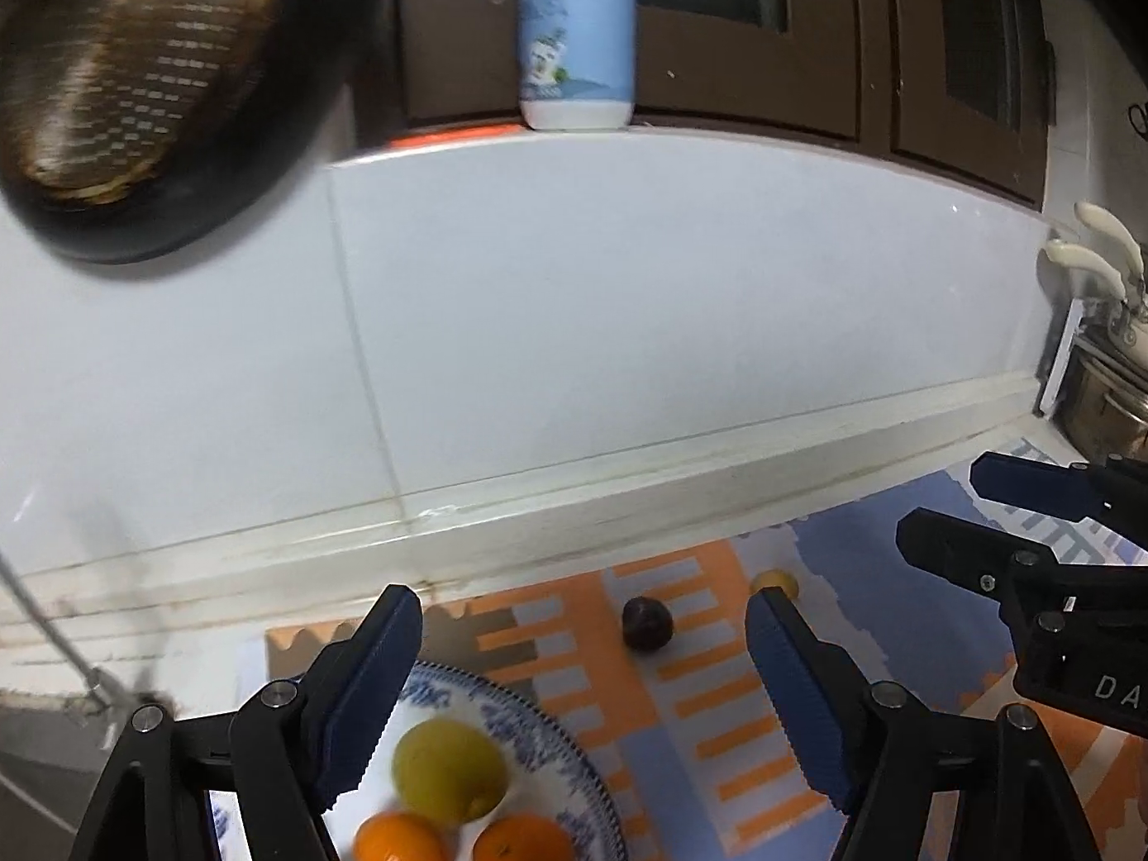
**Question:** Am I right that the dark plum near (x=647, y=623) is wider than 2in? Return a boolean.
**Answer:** False

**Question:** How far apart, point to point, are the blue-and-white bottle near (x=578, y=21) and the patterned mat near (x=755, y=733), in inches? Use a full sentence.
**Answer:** A string stretched from the blue-and-white bottle near (x=578, y=21) to the patterned mat near (x=755, y=733) would measure 13.9in.

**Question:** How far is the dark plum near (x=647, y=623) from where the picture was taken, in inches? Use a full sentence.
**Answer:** Measured from the camera, the dark plum near (x=647, y=623) is 9.8in away.

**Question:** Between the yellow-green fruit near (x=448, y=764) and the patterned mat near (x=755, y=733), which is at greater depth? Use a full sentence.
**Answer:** Of the yellow-green fruit near (x=448, y=764) and the patterned mat near (x=755, y=733), the more remote from the camera is the patterned mat.

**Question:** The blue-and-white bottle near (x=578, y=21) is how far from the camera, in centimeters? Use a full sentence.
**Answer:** From the viewpoint of this photo, the blue-and-white bottle near (x=578, y=21) is 17.3cm away.

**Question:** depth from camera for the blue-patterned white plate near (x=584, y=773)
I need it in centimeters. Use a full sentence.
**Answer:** The z-distance from the camera to the blue-patterned white plate near (x=584, y=773) is 19.1cm.

